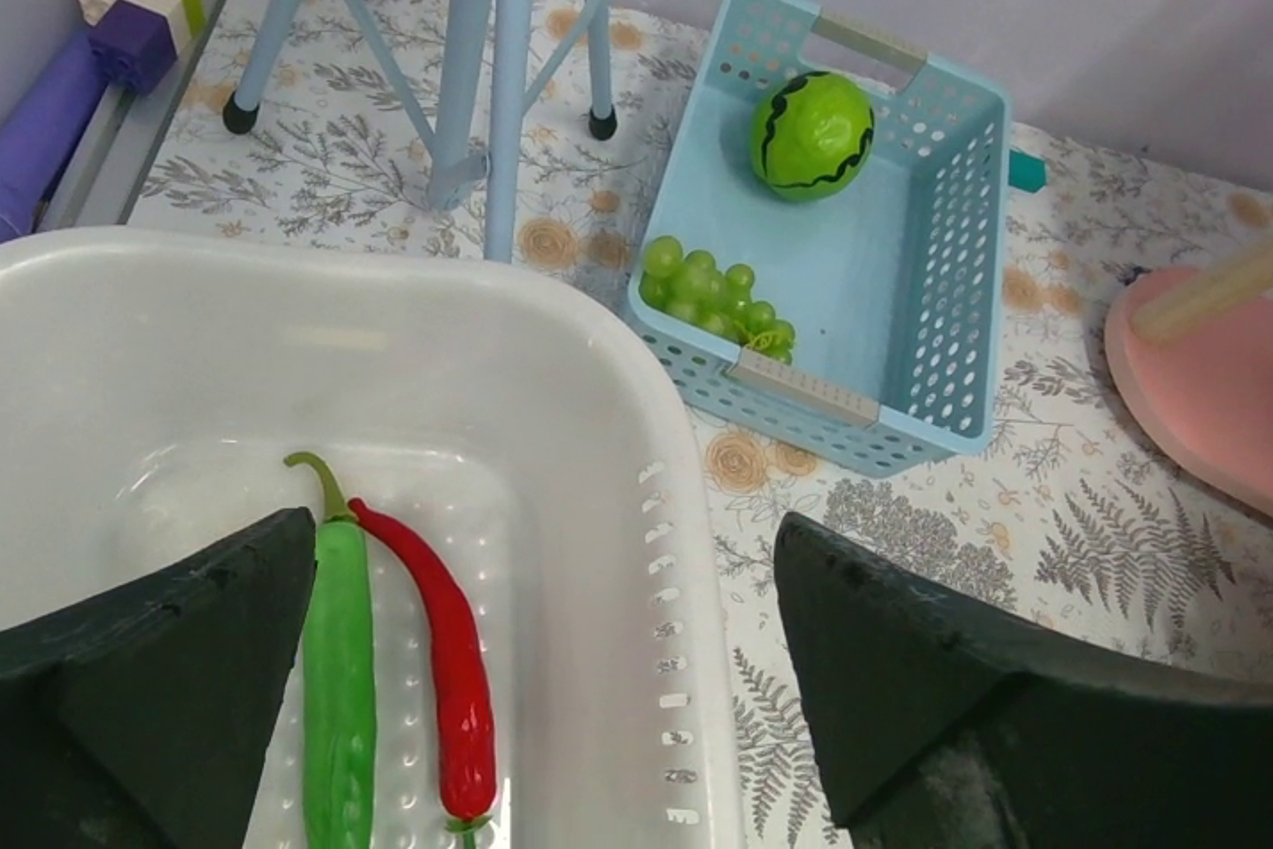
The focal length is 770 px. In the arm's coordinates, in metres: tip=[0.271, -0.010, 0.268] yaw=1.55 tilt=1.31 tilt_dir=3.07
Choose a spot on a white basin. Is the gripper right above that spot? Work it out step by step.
White basin: pixel (57, 386)
Going straight down, the gripper lands at: (439, 673)
Gap right in the image: about -0.163 m
Gap up in the image: about 0.096 m
Image right, in the arm's axes = (cos(yaw), sin(yaw)) = (cos(1.55), sin(1.55)) = (0.021, 1.000)
Image up, in the arm's axes = (-sin(yaw), cos(yaw)) = (-1.000, 0.021)
Move = gap right * image right + gap up * image up = -0.163 * (0.021, 1.000) + 0.096 * (-1.000, 0.021) = (-0.099, -0.161) m
Goal = tip + move = (0.271, -0.010) + (-0.099, -0.161) = (0.172, -0.171) m
Length of the move = sqrt((-0.099)^2 + (-0.161)^2) = 0.189 m
Lined up (within 0.02 m)? 0.189 >= 0.02, so no
